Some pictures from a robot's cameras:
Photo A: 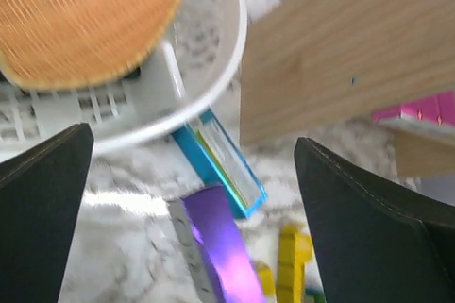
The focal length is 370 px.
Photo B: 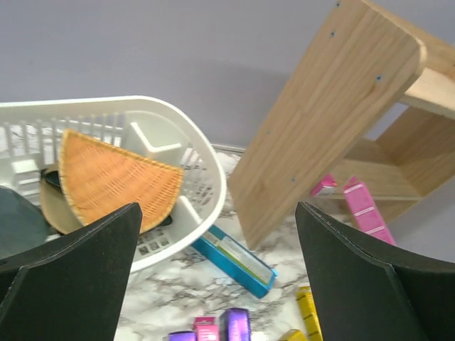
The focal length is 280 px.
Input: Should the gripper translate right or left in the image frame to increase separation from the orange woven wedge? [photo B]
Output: right
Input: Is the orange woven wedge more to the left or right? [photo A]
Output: left
